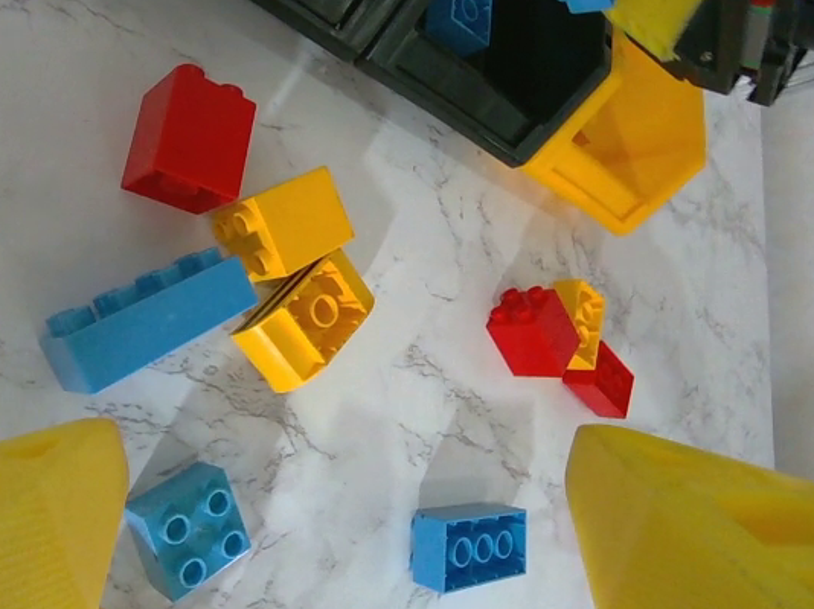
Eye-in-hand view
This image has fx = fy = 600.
Question: From the camera's view, if the gripper moved a little rightward, would the space between it and the long blue lego at (x=459, y=11) get smaller or larger?
A: smaller
B: larger
Answer: A

Question: Measuring each object's horizontal distance from the right edge of the image, which is farther, the long blue lego at (x=459, y=11) or the light-blue lego at (x=188, y=532)?
A: the light-blue lego
B: the long blue lego
Answer: A

Question: Starting at the camera, which would the arm touch after the longer straight move, the long blue lego at (x=459, y=11) or the light-blue lego at (x=188, y=532)?
A: the light-blue lego
B: the long blue lego
Answer: B

